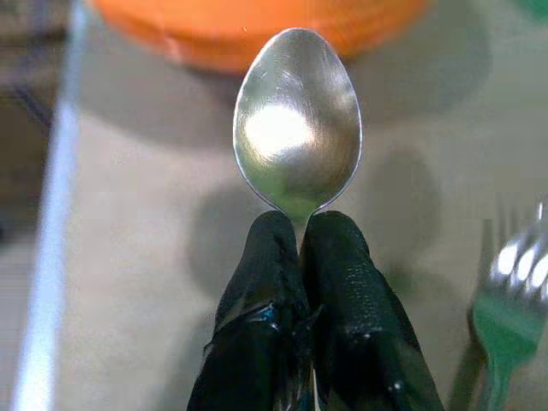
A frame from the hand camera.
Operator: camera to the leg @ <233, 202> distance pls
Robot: Can't see any leg.
